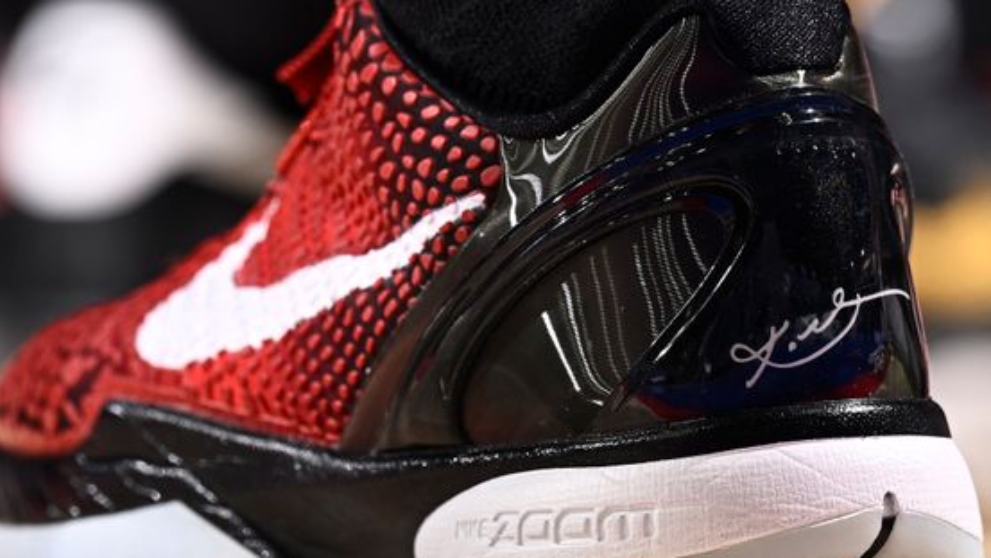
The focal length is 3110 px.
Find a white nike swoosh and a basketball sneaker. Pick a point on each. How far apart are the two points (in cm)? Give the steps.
White nike swoosh: at (269, 305), depth ~ 65.8 cm
Basketball sneaker: at (513, 350), depth ~ 60.0 cm
Difference in the image plane ~ 5.2 cm
Depth difference = 65.8 - 60.0 = 5.8 cm
Straight-line distance = sqrt(difference in the image plane**2 + depth difference**2) = sqrt(5.2**2 + 5.8**2) = 7.8 cm
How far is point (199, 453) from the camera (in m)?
0.66
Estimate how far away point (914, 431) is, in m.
0.58
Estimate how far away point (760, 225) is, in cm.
58.2
